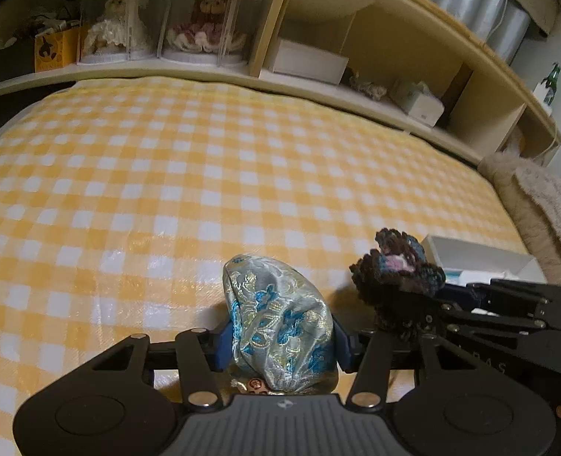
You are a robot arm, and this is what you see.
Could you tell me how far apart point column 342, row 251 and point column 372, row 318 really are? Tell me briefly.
Roughly 74mm.

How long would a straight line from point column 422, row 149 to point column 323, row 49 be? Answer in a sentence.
They're about 337mm apart.

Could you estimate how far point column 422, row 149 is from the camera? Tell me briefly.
Estimated at 528mm.

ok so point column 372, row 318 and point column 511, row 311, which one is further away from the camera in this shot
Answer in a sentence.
Point column 372, row 318 is deeper.

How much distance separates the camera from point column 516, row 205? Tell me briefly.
Close to 507mm.

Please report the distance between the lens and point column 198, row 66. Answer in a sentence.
Point column 198, row 66 sits about 446mm away.

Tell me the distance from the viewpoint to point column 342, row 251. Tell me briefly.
272mm or so.

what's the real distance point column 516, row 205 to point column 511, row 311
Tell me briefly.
Straight line: 587mm.

